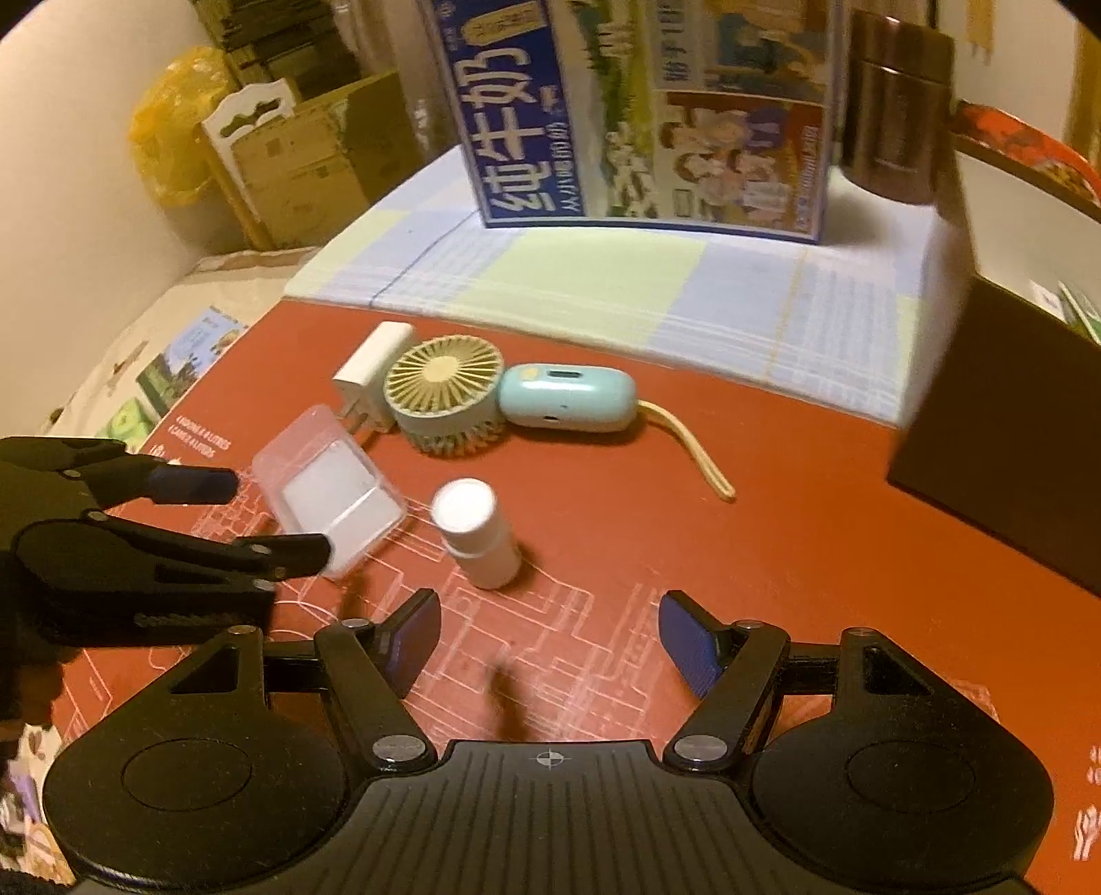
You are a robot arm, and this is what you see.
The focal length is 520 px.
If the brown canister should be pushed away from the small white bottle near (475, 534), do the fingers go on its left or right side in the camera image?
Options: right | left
left
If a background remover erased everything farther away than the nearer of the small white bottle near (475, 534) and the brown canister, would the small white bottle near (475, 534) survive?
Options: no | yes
yes
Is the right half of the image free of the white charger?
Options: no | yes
yes
